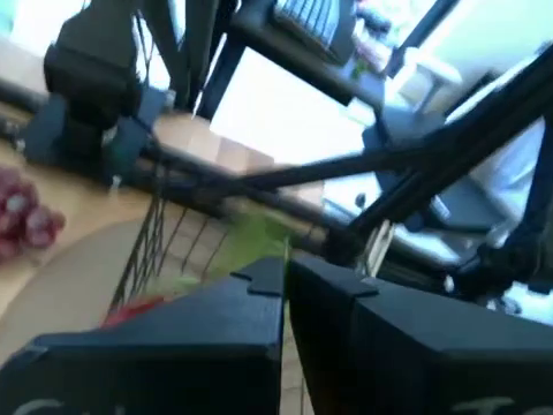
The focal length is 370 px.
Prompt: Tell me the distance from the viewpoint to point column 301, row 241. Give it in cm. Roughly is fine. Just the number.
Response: 53

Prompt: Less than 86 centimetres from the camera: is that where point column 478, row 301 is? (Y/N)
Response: Y

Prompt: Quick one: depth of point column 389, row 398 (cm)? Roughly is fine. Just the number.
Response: 6

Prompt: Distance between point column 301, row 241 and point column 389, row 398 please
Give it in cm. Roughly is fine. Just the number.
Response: 47

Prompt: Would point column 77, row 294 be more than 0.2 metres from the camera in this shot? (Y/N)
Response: Y

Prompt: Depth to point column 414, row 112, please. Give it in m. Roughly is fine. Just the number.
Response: 1.62

